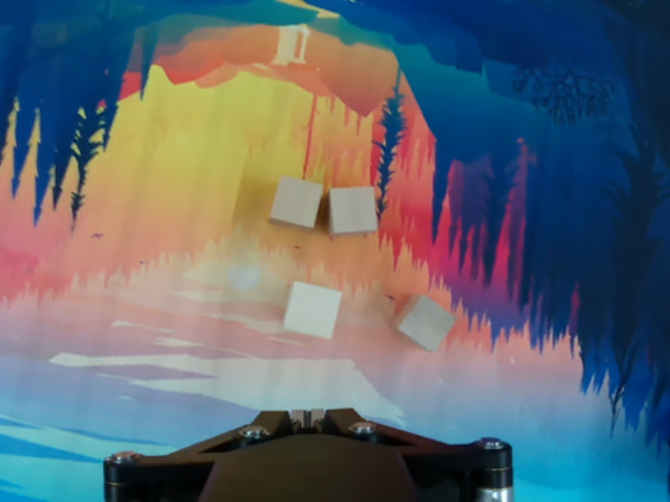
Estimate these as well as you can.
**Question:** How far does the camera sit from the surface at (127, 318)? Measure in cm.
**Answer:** About 42.6 cm

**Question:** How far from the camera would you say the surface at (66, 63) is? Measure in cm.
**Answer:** About 43.3 cm

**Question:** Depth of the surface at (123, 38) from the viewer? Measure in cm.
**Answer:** About 44.0 cm

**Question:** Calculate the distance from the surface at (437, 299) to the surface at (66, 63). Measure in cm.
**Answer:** About 30.9 cm

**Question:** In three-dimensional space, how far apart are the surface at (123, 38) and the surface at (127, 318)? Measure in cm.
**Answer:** About 19.6 cm

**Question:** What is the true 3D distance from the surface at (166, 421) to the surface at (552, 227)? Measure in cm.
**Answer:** About 30.9 cm

